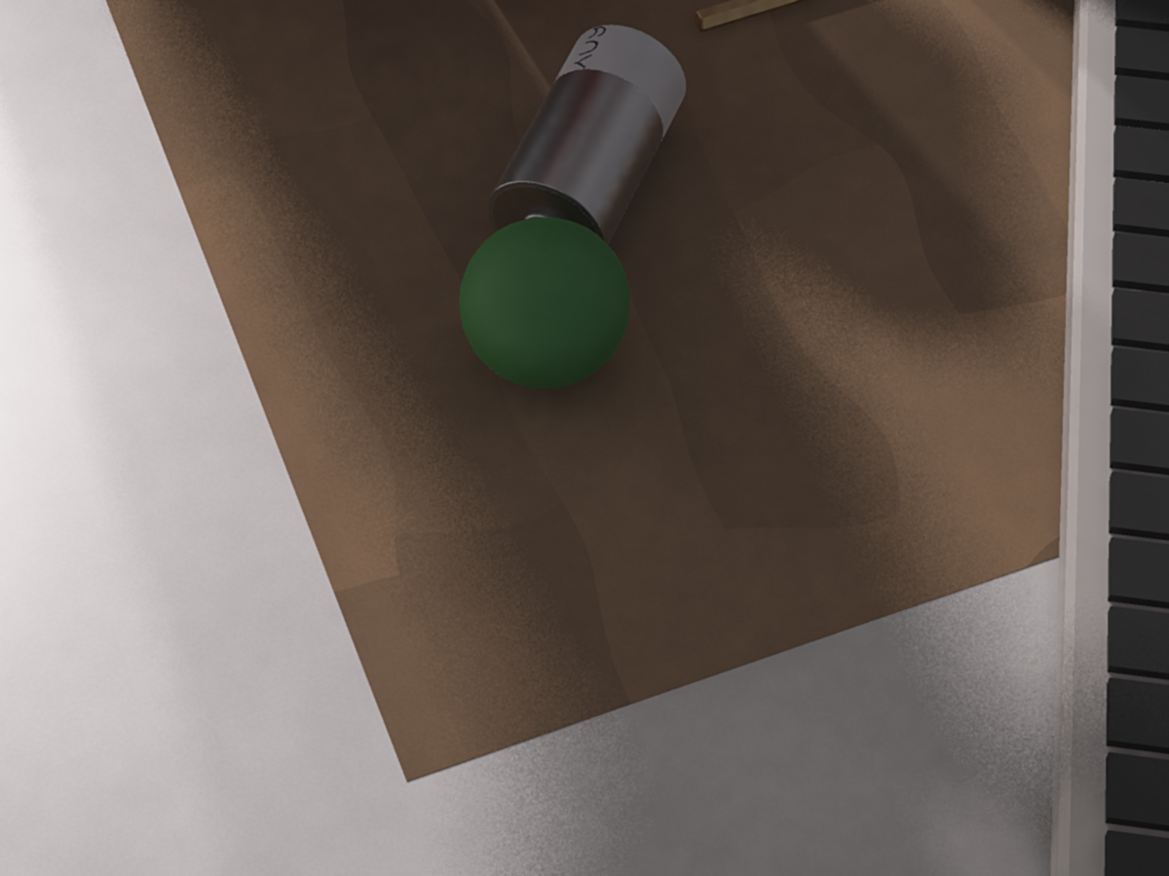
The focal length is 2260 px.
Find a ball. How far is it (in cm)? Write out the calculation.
Position in the image: (545, 303)
Endpoints: (459, 302), (629, 302)
Span in the image = 629 - 459 = 170 px
Real span ≈ 4.2 cm
Distance from the camera = focal length × real span / span in the image = 2260 × 4.2 / 170 = 55.8 cm
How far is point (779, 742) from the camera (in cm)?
52.0
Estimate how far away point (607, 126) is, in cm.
58.6
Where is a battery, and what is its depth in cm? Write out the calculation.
Position in the image: (592, 133)
Endpoints: (536, 114), (645, 170)
Span in the image = √((645 - 536)² + (170 - 114)²) = 123 px
Real span ≈ 3.2 cm
Distance from the camera = focal length × real span / span in the image = 2260 × 3.2 / 123 = 58.8 cm
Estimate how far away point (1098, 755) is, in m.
0.50
